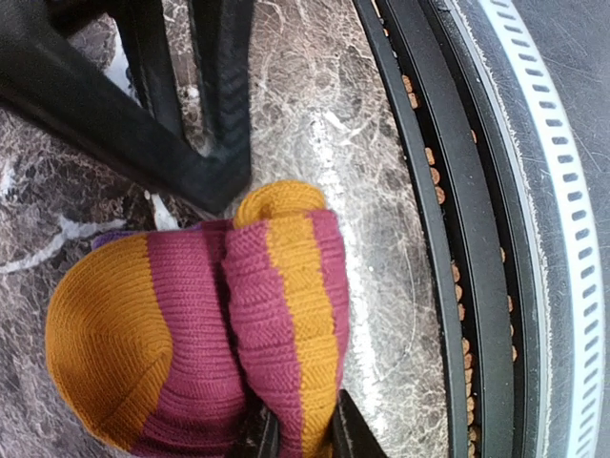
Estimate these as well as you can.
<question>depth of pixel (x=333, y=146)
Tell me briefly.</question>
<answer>Pixel (x=333, y=146) lies at roughly 121 mm from the camera.</answer>
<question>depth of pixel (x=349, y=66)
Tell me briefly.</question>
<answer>Pixel (x=349, y=66) lies at roughly 127 mm from the camera.</answer>
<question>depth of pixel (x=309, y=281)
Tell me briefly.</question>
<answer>Pixel (x=309, y=281) lies at roughly 79 mm from the camera.</answer>
